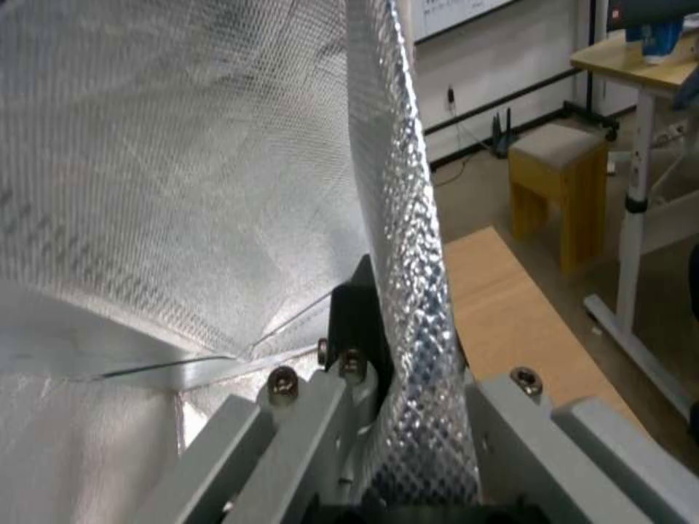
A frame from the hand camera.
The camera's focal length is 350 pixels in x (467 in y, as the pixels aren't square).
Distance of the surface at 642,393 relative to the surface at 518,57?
209 cm

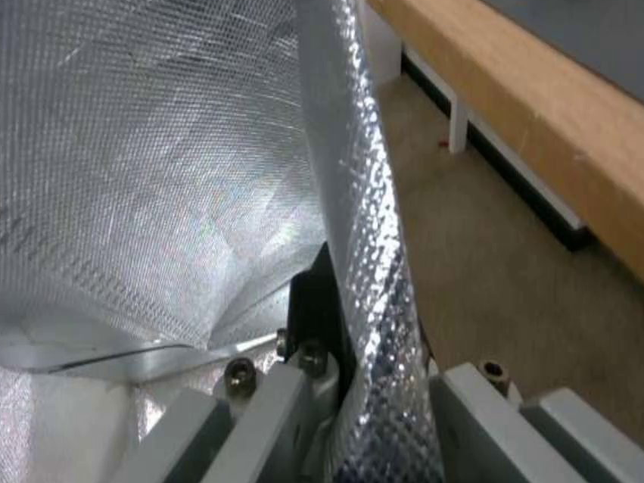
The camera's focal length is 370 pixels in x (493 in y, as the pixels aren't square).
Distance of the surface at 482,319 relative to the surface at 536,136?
87 cm

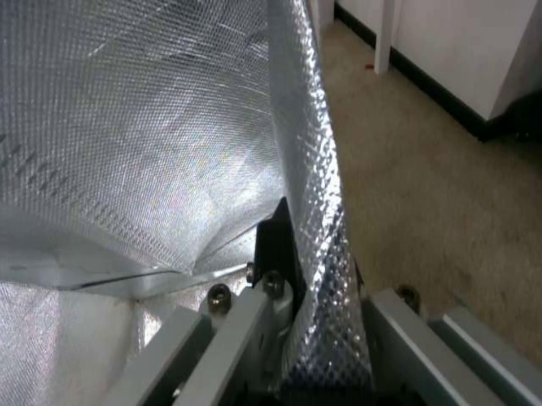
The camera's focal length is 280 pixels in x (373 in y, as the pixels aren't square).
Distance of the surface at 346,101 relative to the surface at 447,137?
36 cm

